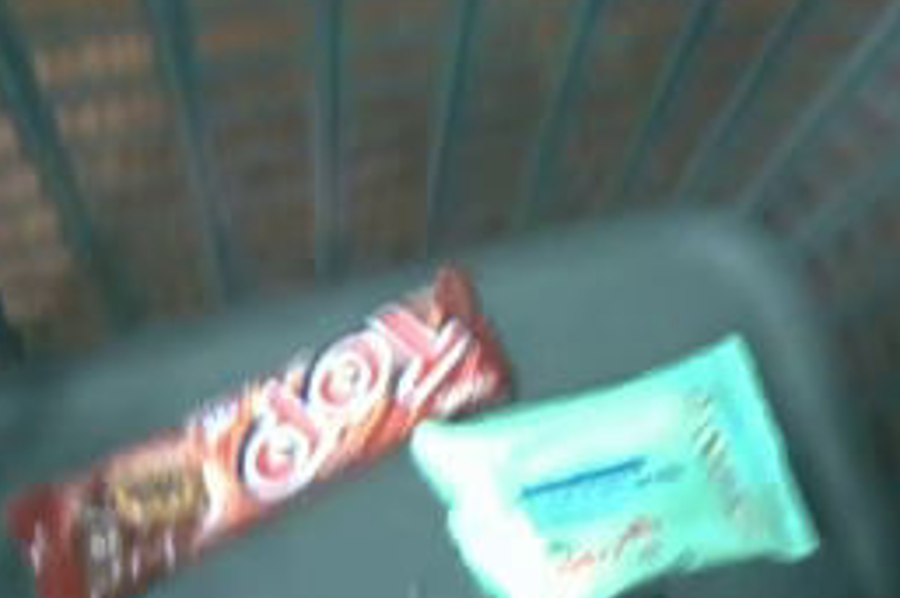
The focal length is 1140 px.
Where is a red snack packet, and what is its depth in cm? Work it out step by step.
Position in the image: (113, 526)
Edges: (37, 573), (488, 333)
Span in the image = √((488 - 37)² + (573 - 333)²) = 511 px
Actual span ≈ 17.5 cm
Distance from the camera = focal length · actual span / span in the image = 1140 · 17.5 / 511 = 39.0 cm
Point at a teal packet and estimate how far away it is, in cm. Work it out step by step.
Position in the image: (614, 487)
Edges: (457, 540), (778, 439)
Span in the image = √((778 - 457)² + (540 - 439)²) = 337 px
Actual span ≈ 12.9 cm
Distance from the camera = focal length · actual span / span in the image = 1140 · 12.9 / 337 = 43.6 cm
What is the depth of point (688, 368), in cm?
43.3
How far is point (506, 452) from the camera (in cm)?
40.3
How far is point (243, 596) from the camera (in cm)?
39.3
